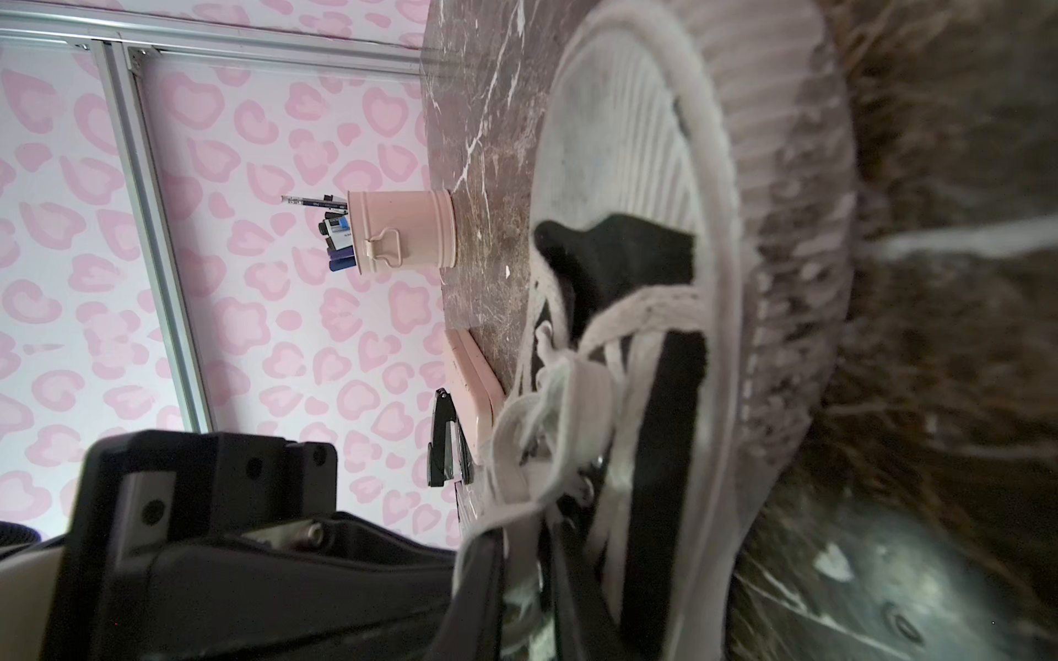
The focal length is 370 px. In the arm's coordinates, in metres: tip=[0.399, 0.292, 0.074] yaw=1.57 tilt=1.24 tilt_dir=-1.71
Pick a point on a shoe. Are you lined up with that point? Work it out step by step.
Shoe: at (692, 210)
Where the gripper would land if lowered vertically: (711, 483)
Error right in the image ≈ 0.014 m, after correcting for the viewing angle (in raw pixels, the point is left of the landing spot)
Error up in the image ≈ 0.077 m
Image right, in the arm's axes = (cos(yaw), sin(yaw)) = (cos(1.57), sin(1.57)) = (0.001, 1.000)
Image up, in the arm's axes = (-sin(yaw), cos(yaw)) = (-1.000, 0.001)
Move = error right × image right + error up × image up = 0.014 × (0.001, 1.000) + 0.077 × (-1.000, 0.001) = (-0.077, 0.014) m
New position = tip + move = (0.399, 0.292) + (-0.077, 0.014) = (0.322, 0.306) m
Distance to move = √((-0.077)² + 0.014²) = 0.078 m
Lined up (within 0.02 m)? 0.078 ≥ 0.02, so no
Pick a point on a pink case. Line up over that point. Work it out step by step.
Pink case: at (475, 389)
Where the gripper would land if lowered vertically: (711, 483)
Error right in the image ≈ -0.222 m
Error up in the image ≈ -0.072 m, after correcting for the viewing angle (in raw pixels, the point is above the landing spot)
Image right, in the arm's axes = (cos(yaw), sin(yaw)) = (cos(1.57), sin(1.57)) = (0.001, 1.000)
Image up, in the arm's axes = (-sin(yaw), cos(yaw)) = (-1.000, 0.001)
Move = error right × image right + error up × image up = -0.222 × (0.001, 1.000) + (-0.072) × (-1.000, 0.001) = (0.072, -0.222) m
New position = tip + move = (0.399, 0.292) + (0.072, -0.222) = (0.471, 0.070) m
Distance to move = √(0.072² + (-0.222)²) = 0.233 m
Lined up already (within 0.02 m)? 0.233 ≥ 0.02, so no
